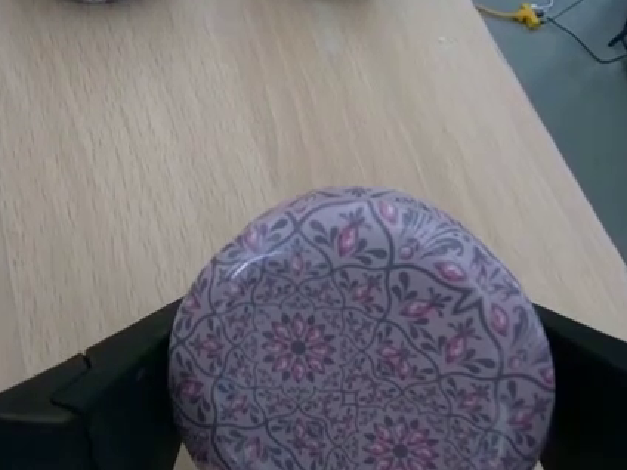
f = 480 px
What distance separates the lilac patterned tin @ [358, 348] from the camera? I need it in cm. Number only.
7.3
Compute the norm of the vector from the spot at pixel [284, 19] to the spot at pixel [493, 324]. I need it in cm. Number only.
13.7
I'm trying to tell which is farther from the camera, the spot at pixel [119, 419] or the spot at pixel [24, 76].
spot at pixel [24, 76]
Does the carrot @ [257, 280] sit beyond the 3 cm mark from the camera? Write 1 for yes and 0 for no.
carrot not found
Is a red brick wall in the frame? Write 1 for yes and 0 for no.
0
